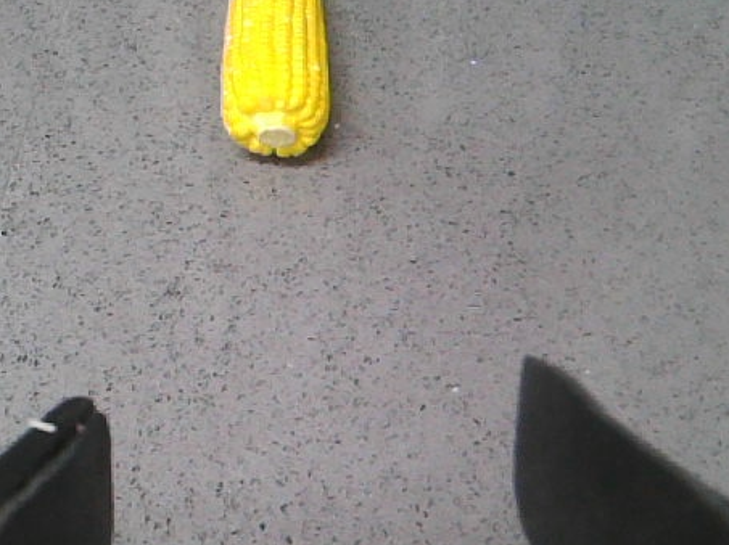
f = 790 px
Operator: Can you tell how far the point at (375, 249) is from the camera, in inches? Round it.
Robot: About 14 inches.
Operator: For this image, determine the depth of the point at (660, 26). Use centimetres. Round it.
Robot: It's 46 centimetres away.
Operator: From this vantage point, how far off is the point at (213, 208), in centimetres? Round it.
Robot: Roughly 36 centimetres from the viewpoint.
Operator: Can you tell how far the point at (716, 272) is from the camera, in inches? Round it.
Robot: Depth: 14 inches.
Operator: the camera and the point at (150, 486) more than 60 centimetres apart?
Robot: no
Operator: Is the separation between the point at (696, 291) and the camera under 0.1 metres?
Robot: no
